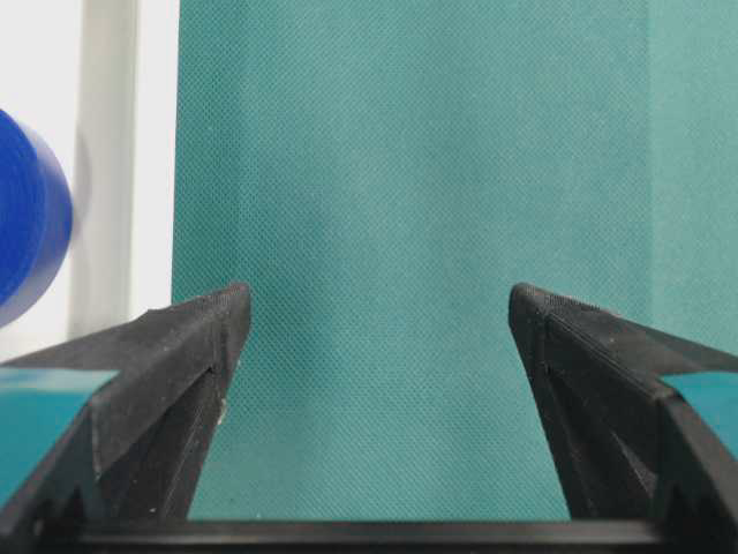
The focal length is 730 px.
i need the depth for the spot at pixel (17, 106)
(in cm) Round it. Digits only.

23

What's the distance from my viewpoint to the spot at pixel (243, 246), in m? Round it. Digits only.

0.23

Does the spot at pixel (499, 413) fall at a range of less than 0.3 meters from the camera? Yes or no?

yes

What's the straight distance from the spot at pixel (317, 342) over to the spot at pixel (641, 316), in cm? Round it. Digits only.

10

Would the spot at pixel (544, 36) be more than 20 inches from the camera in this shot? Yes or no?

no

